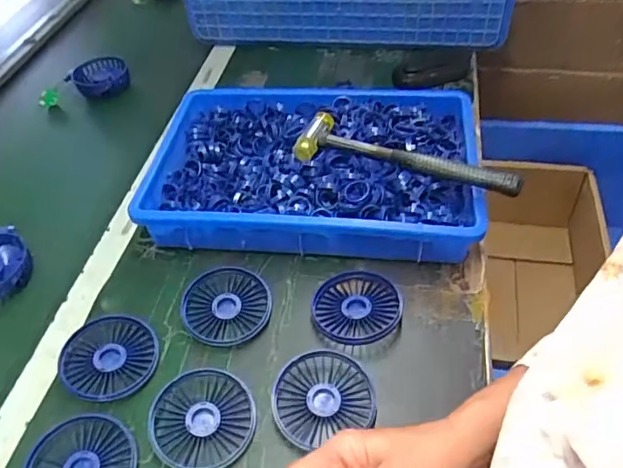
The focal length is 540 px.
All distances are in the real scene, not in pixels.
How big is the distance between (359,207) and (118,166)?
590 millimetres

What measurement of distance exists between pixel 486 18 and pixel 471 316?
0.519 m

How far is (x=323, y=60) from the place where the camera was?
90.5 centimetres

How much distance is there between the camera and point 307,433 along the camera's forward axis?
0.448 m

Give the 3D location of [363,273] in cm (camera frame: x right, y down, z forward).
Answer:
(5.4, 4.1, 55.4)

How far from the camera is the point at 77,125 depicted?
0.888m

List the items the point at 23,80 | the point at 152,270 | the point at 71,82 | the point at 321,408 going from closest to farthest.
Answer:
the point at 321,408, the point at 152,270, the point at 71,82, the point at 23,80

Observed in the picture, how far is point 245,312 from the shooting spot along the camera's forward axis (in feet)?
1.759

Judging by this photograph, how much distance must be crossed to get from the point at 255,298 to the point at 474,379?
22.2 cm

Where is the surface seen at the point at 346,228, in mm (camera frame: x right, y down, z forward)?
(35, -6, 531)

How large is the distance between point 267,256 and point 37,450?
0.275 metres

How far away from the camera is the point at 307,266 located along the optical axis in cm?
58.6

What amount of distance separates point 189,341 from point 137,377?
5.6 cm

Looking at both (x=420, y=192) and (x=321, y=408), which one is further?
(x=420, y=192)

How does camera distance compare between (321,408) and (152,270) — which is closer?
(321,408)

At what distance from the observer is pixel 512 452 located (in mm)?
312

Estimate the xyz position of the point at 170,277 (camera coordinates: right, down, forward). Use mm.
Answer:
(-152, 47, 579)

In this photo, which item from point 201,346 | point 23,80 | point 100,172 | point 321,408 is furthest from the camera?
point 23,80

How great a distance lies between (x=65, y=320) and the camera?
1.804 ft

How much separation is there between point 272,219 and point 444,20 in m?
0.494

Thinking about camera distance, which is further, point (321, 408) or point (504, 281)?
point (504, 281)

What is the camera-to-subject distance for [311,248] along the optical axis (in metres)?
0.567

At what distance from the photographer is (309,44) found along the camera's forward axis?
89.0 centimetres
